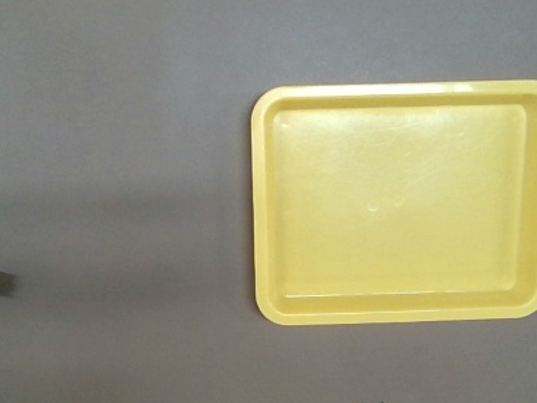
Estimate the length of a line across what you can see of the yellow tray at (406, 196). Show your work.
Physical span ≈ 26.1 cm
Edge pixels: (405, 85), (412, 320)
Span in the image = √((412 - 405)² + (320 - 85)²) = 235 px
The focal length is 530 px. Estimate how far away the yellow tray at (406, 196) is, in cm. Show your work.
Distance from the camera = focal length · physical span / span in the image = 530 · 26.1 / 235 = 58.9 cm
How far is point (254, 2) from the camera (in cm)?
56.1
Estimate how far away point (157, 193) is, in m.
0.599
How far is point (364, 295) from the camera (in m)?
0.620
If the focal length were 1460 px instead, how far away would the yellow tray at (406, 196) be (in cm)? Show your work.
Distance from the camera = focal length · physical span / span in the image = 1460 · 26.1 / 235 = 162.2 cm
